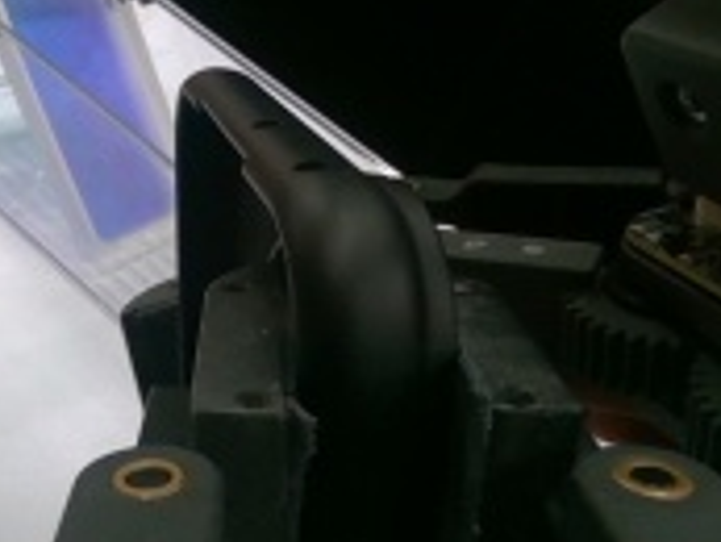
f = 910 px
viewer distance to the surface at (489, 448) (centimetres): 7.8
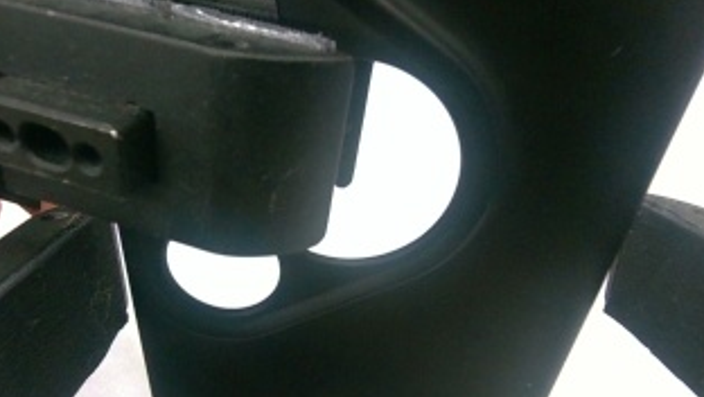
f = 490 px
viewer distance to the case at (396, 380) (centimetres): 8.3
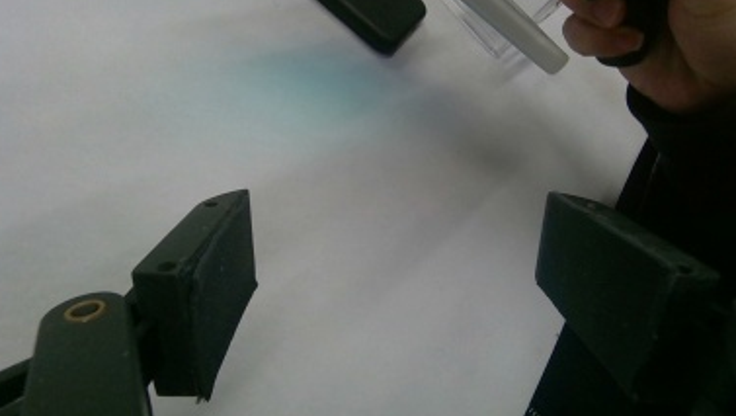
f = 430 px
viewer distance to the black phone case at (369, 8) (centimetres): 27.6
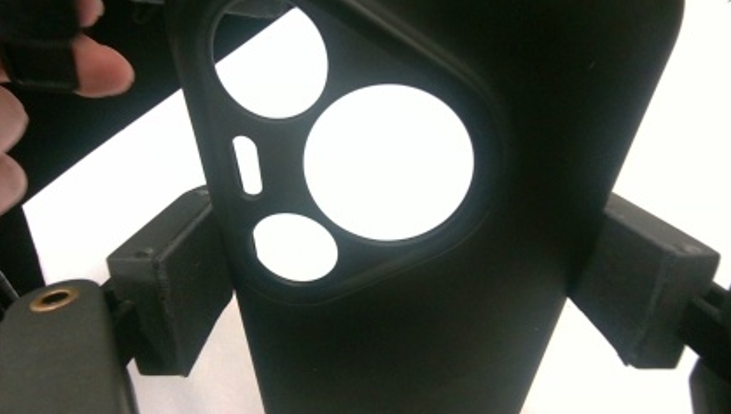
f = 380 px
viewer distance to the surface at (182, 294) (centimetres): 7.1
